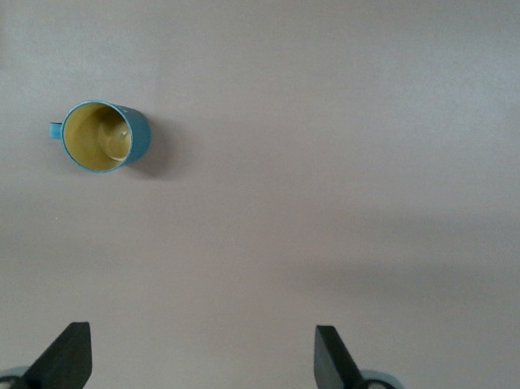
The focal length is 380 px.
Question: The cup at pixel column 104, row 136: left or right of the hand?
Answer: Left

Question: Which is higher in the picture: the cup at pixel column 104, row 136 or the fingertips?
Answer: The cup at pixel column 104, row 136

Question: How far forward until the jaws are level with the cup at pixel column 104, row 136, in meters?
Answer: Approx. 0.37 m

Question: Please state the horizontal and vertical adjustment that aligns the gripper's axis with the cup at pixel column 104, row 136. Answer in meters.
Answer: Left: 0.16 m, up: 0.10 m

